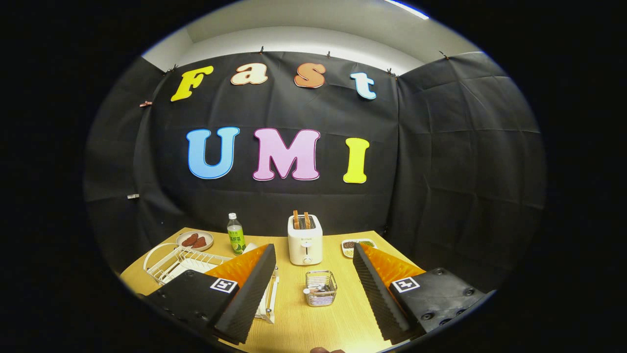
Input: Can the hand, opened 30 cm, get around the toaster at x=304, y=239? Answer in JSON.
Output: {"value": true}
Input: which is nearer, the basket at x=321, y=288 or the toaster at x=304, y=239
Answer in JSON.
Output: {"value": "basket"}
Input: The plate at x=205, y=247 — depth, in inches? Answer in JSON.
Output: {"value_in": 19.6}
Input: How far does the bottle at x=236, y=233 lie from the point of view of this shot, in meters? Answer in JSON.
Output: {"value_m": 0.505}
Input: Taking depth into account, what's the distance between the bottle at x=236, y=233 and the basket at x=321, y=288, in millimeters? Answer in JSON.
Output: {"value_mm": 363}
